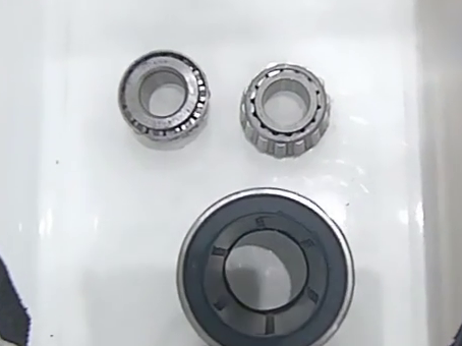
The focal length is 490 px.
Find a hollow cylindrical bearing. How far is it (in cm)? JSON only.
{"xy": [279, 137], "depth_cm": 20.0}
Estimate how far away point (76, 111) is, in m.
0.22
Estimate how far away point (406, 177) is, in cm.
20.8
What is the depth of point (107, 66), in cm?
22.1
